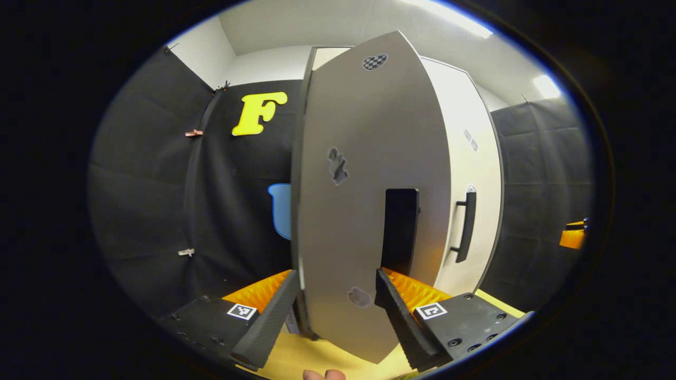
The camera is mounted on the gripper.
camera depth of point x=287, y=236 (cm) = 78.9
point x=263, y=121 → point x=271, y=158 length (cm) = 25.7
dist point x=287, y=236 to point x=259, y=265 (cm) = 26.7
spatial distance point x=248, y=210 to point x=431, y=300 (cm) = 85.8
